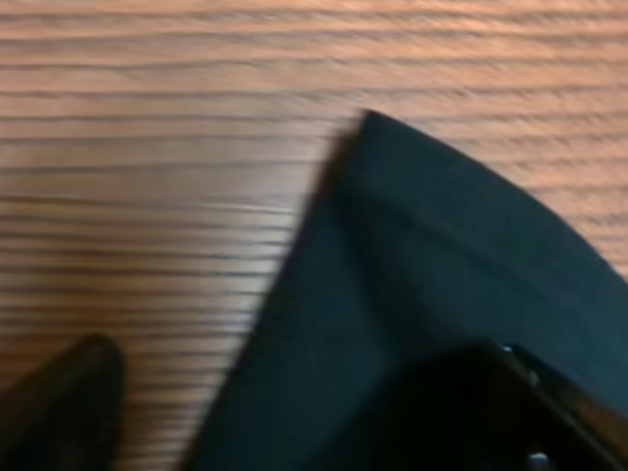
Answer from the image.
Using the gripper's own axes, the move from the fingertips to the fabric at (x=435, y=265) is 3 centimeters right, 0 centimeters up and 3 centimeters forward.
